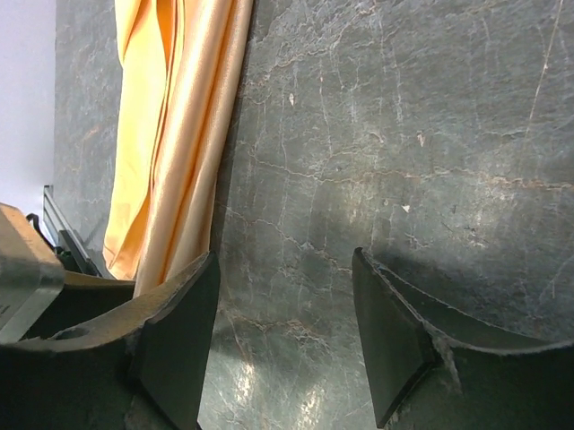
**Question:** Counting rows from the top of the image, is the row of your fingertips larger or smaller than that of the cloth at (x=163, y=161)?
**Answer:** The row number is larger for the fingertips.

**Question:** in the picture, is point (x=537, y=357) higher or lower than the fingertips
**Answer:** In the picture, point (x=537, y=357) appears lower than the fingertips.

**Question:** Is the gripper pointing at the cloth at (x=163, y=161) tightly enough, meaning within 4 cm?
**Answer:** no

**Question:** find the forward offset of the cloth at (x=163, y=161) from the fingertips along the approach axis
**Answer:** In the gripper's forward direction, the gap from the tips to the cloth at (x=163, y=161) measures 9.2 cm.

